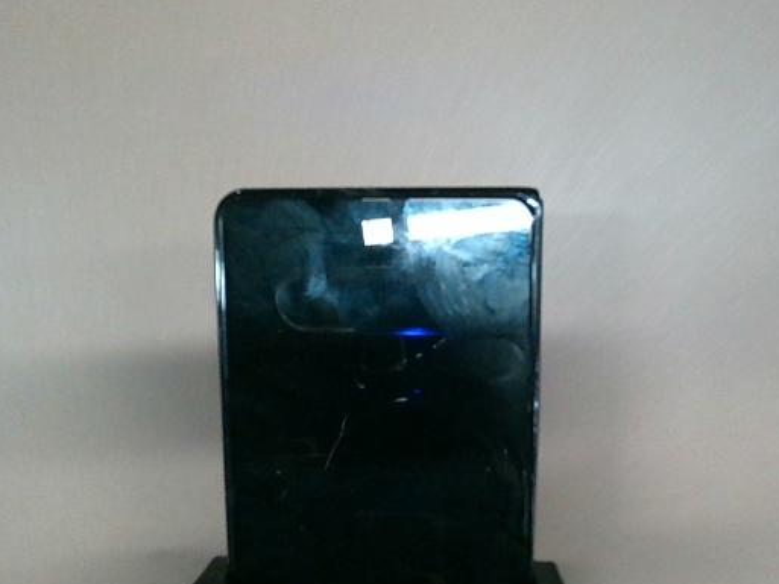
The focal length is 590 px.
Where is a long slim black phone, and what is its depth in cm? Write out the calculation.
Pixel: (378, 310)
Opposite edges: (225, 458), (535, 458)
Size in the image = 535 - 225 = 310 px
Actual size ≈ 6.6 cm
Distance from the camera = focal length · actual size / size in the image = 590 · 6.6 / 310 = 12.6 cm
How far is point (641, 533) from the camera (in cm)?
17.2
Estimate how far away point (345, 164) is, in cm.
16.1
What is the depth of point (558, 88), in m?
0.157
